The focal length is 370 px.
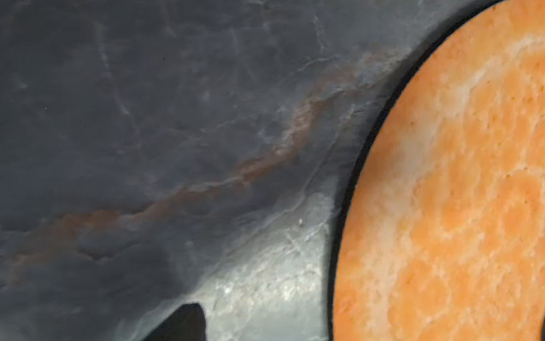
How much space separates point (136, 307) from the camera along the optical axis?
0.392 feet

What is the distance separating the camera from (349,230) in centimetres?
12.6

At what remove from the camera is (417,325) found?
0.143 metres

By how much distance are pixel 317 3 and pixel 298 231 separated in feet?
0.228

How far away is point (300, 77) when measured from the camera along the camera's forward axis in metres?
0.114

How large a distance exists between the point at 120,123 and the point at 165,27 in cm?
2.6

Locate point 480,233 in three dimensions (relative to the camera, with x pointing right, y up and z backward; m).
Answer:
(0.086, -0.025, -0.141)

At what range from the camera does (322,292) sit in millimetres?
134

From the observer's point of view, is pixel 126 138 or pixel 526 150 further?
pixel 526 150

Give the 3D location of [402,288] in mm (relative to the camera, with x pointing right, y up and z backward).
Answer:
(49, -41, -137)

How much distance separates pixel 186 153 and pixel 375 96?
62mm

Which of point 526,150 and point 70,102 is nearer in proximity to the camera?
point 70,102

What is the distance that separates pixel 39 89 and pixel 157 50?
1.05 inches

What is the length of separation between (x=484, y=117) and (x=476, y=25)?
34mm

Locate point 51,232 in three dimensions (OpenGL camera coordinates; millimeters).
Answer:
(-52, -13, -110)

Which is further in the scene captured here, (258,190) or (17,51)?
(258,190)

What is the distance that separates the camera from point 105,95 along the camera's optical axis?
4.11 inches

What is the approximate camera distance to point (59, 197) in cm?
10.8

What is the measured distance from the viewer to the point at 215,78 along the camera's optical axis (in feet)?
0.358

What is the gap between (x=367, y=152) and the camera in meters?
0.123

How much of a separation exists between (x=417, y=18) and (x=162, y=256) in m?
0.108
